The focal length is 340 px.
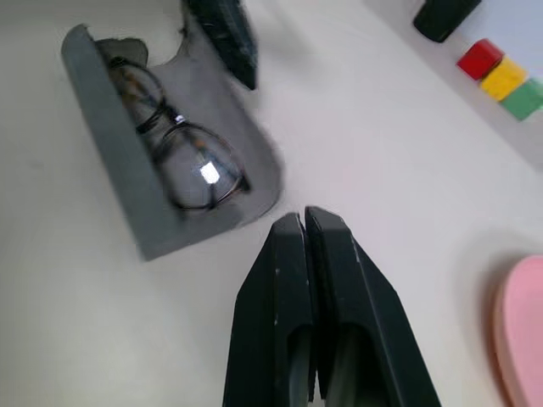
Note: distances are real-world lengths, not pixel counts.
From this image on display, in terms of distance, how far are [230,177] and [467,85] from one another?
430mm

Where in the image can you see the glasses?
(182, 144)

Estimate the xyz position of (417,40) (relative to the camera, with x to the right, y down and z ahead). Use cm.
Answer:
(23.1, -25.0, 50.5)

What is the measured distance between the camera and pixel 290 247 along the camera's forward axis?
74mm

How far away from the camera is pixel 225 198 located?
21.7 centimetres

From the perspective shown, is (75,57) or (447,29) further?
(447,29)

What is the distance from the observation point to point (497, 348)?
0.717 ft

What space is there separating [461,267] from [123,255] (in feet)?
0.809

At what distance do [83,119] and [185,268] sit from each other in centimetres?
12.0

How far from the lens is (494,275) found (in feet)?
0.882

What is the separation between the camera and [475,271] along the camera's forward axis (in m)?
0.263

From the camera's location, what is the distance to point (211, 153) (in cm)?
23.1

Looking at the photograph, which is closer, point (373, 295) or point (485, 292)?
point (373, 295)

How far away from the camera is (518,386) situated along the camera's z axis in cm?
20.0

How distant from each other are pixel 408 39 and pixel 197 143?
42.4 cm

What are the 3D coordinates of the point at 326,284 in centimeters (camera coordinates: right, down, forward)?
(1.2, 1.6, 6.6)

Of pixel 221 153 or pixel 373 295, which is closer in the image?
pixel 373 295

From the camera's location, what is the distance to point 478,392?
0.680ft
